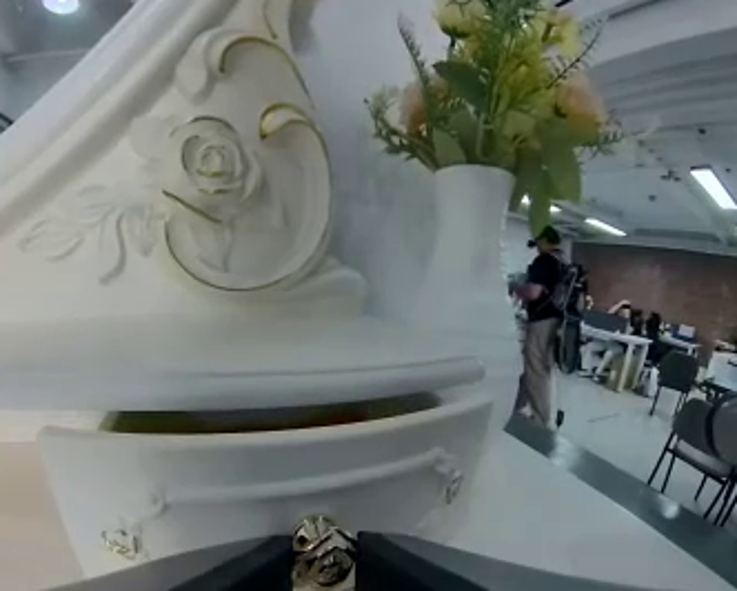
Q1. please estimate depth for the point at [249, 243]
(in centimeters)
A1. roughly 22.1 cm

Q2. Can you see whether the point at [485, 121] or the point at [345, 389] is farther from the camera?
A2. the point at [485, 121]

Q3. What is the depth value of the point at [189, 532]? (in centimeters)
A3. roughly 8.2 cm

